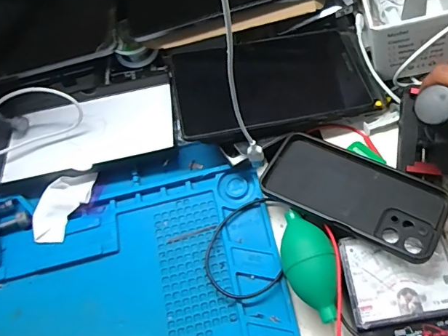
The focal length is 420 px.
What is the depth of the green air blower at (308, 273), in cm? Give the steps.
Edge pixels: (290, 210), (332, 323)
True size ≈ 11.2 cm
Size in the image = √((332 − 290)² + (323 − 210)²) = 121 px
Distance = focal length × true size / size in the image = 420 × 11.2 / 121 = 38.9 cm
